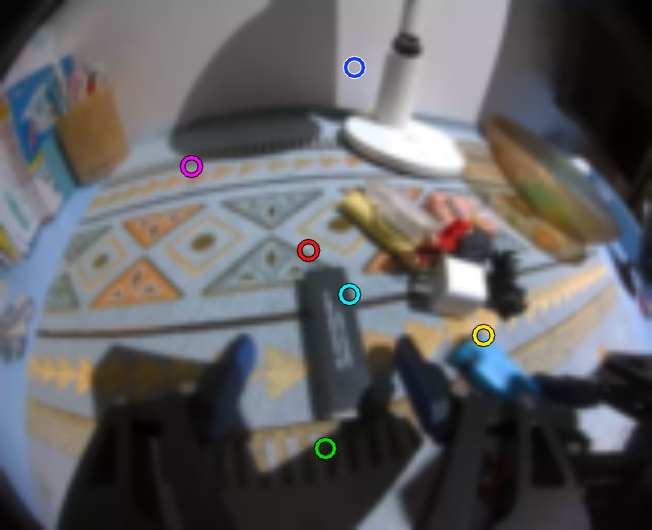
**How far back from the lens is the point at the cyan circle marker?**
0.135 m

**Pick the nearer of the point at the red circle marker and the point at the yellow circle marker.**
the point at the yellow circle marker

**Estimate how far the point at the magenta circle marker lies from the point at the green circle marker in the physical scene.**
0.270 m

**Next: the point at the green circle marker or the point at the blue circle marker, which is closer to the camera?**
the point at the green circle marker

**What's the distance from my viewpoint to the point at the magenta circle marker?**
0.221 m

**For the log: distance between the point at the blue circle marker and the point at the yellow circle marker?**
0.354 m

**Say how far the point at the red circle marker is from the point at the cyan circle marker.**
0.044 m

